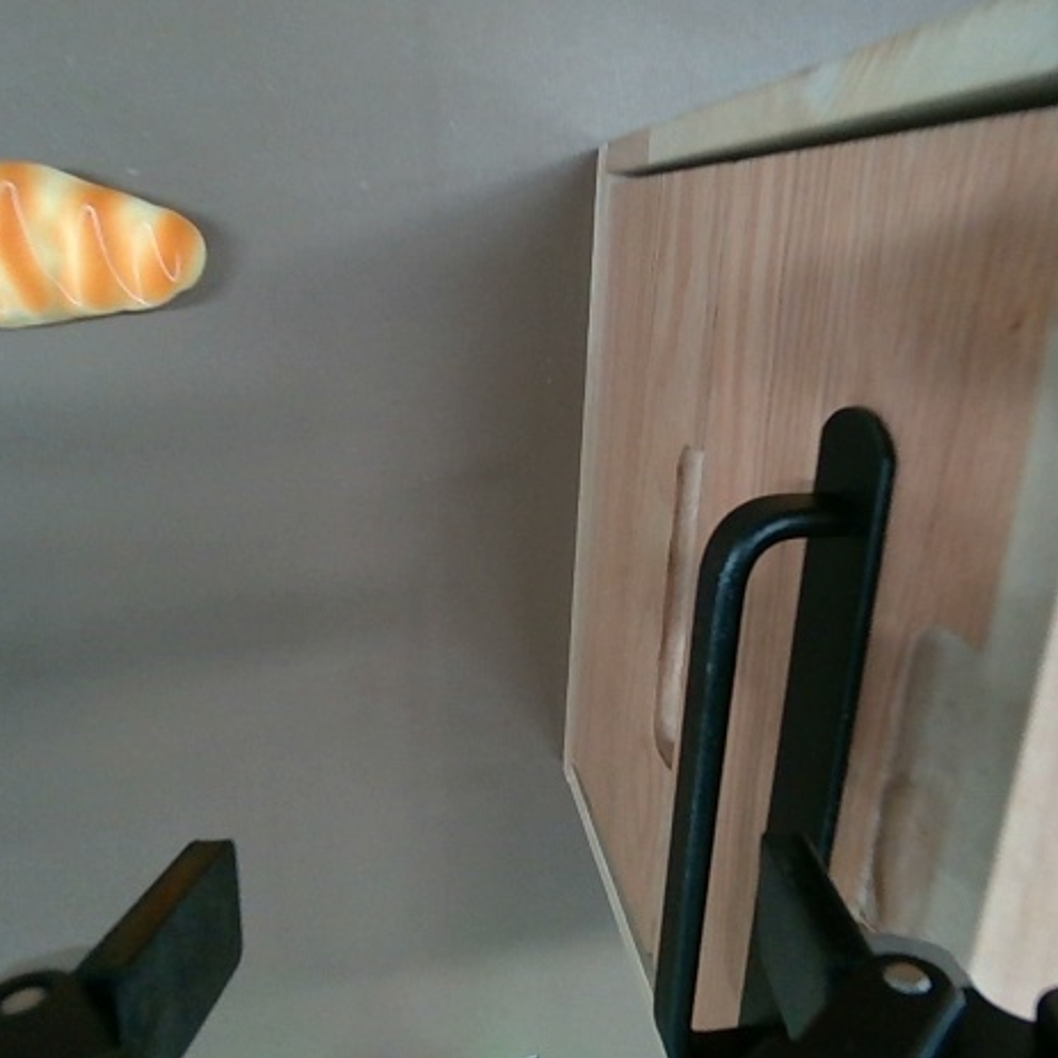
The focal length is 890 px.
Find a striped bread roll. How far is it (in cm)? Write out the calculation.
Position in the image: (17, 241)
Edges: (18, 163), (18, 327)
Apparent size = 327 − 163 = 164 px
Actual size ≈ 6.4 cm
Depth = focal length × actual size / apparent size = 890 × 6.4 / 164 = 34.7 cm
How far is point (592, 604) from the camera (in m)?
0.45
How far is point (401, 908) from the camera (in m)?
0.52
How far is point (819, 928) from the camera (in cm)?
11.6
